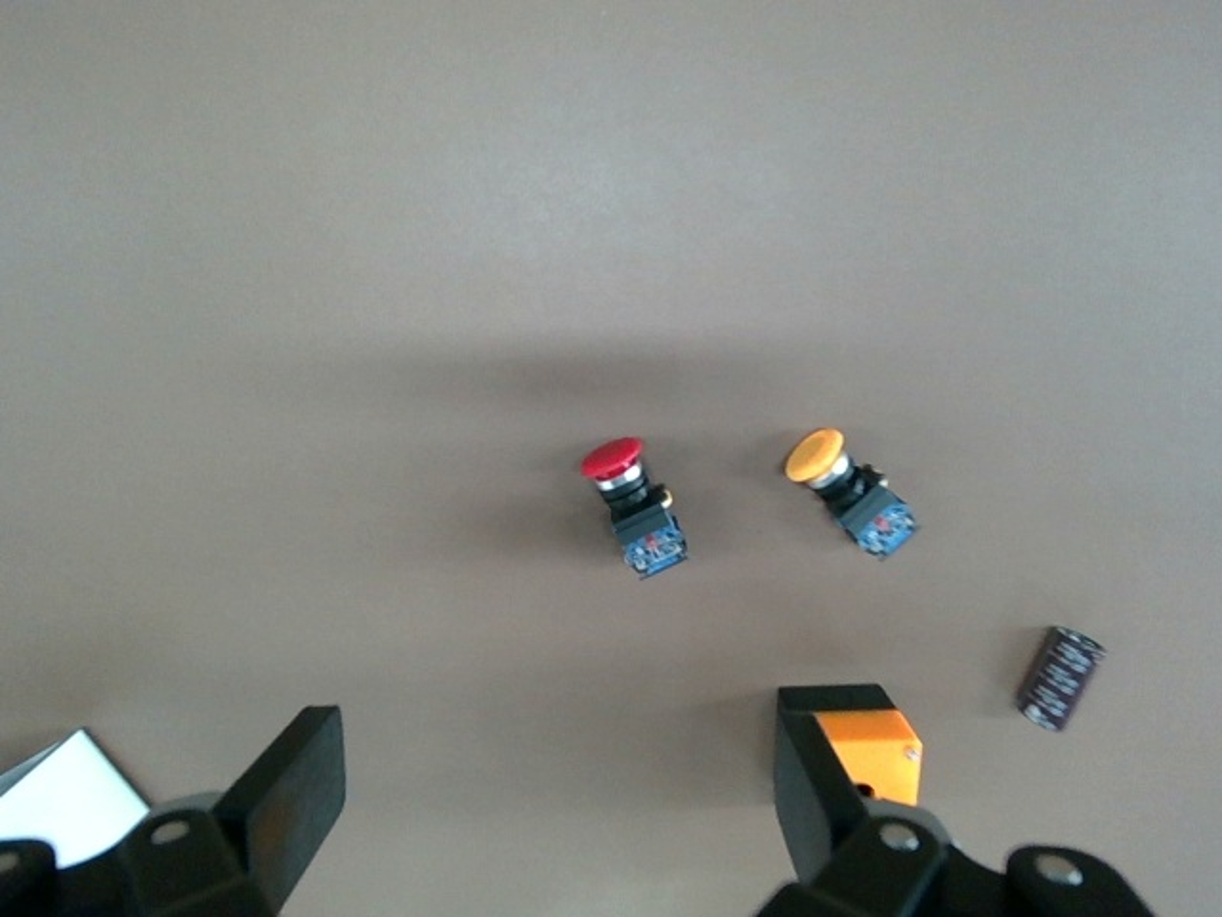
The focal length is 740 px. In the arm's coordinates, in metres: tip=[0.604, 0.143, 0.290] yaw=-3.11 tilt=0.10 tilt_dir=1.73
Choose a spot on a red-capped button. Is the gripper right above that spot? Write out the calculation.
Red-capped button: at (613, 457)
Where the gripper would land: (586, 462)
Error right in the image ≈ 0.016 m
Error up in the image ≈ 0.003 m
Image right, in the arm's axes = (cos(yaw), sin(yaw)) = (cos(-3.11), sin(-3.11)) = (-1.000, -0.032)
Image up, in the arm's axes = (-sin(yaw), cos(yaw)) = (0.032, -1.000)
Move = error right × image right + error up × image up = 0.016 × (-1.000, -0.032) + 0.003 × (0.032, -1.000) = (-0.016, -0.004) m
New position = tip + move = (0.604, 0.143) + (-0.016, -0.004) = (0.588, 0.139) m
Distance to move = √((-0.016)² + (-0.004)²) = 0.016 m
Lined up (within 0.02 m)? 0.016 < 0.02, so yes
